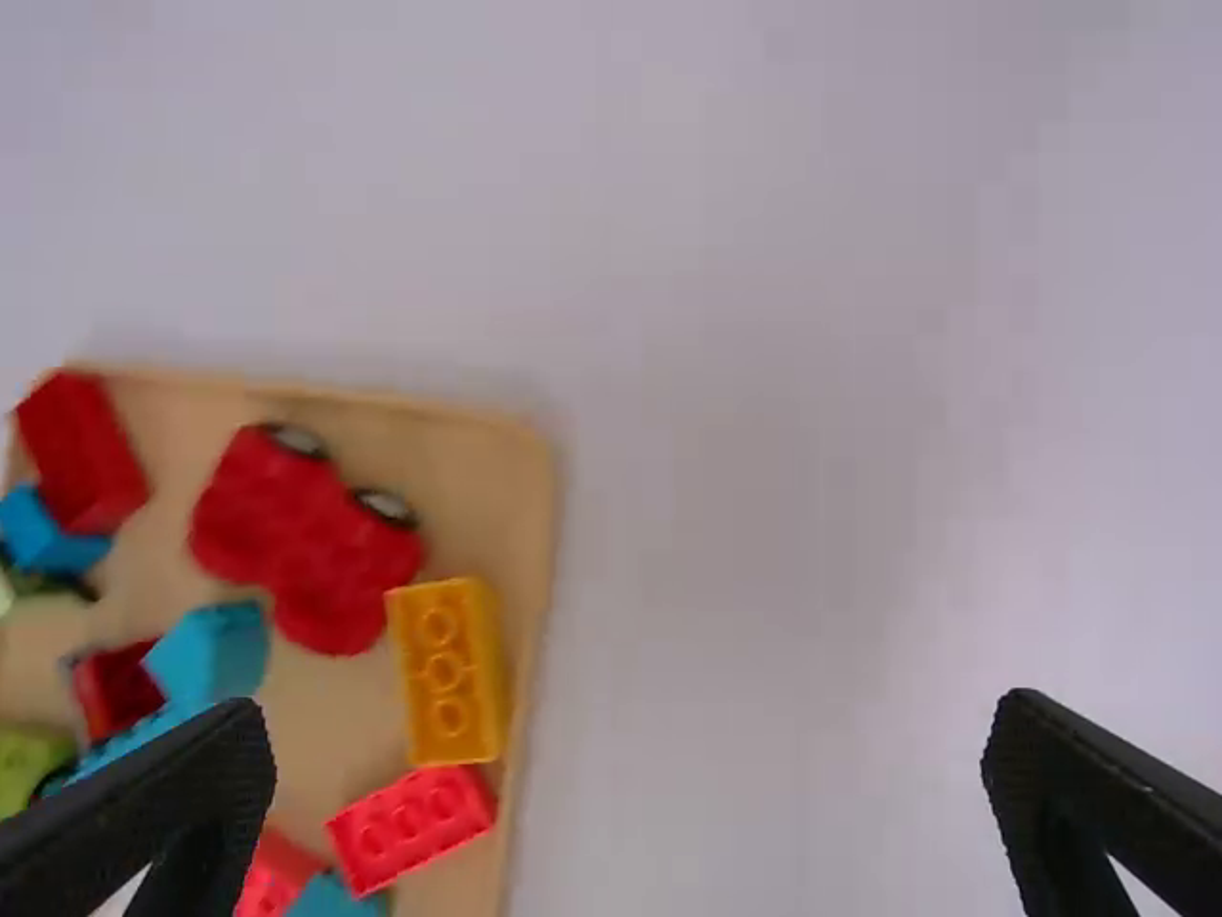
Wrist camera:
* **the wooden tray camera distance:** 28.1 cm
* **measured distance the wooden tray at (x=526, y=556) to the teal block at (x=214, y=650):** 12.3 cm
* **the red block at (x=83, y=449) distance from lens:** 31.6 cm
* **longest side of the red block at (x=83, y=449):** 7.2 cm
* **closest to lens, the blue block at (x=44, y=533) or the yellow block at (x=449, y=669):** the yellow block
* **the red brick est. width:** 3.2 cm
